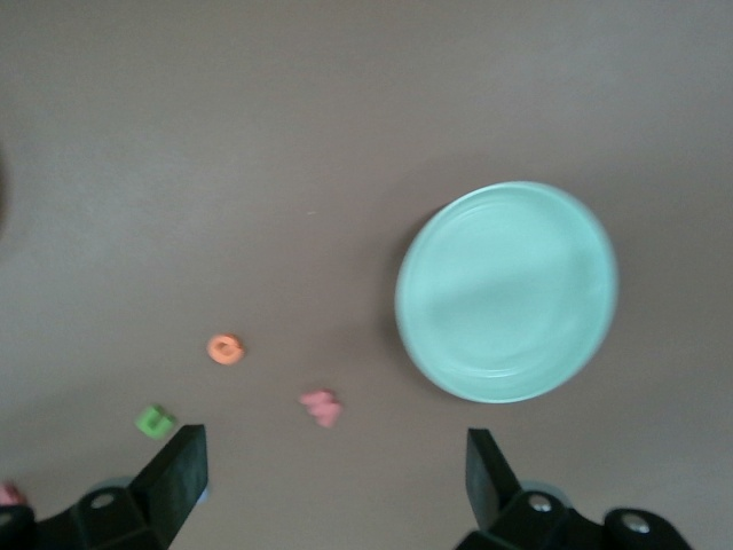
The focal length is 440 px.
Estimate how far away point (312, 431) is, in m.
0.420
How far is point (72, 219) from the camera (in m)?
0.368
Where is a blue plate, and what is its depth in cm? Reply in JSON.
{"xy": [505, 300], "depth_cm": 41.3}
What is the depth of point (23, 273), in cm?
37.2
